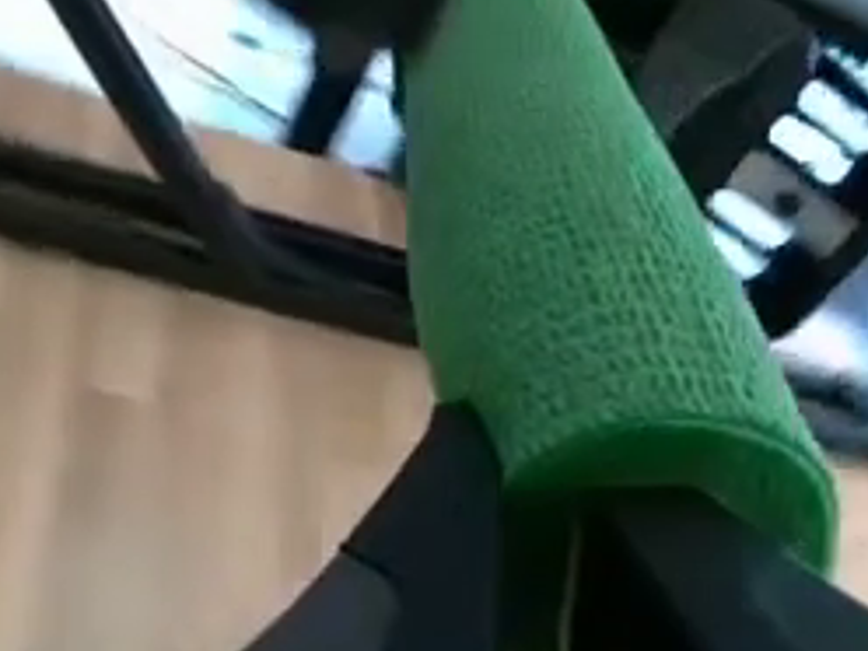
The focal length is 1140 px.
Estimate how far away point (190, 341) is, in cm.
59.4
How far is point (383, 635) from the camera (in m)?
0.064
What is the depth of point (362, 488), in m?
0.556
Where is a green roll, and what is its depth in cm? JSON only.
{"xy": [596, 344], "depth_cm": 9.7}
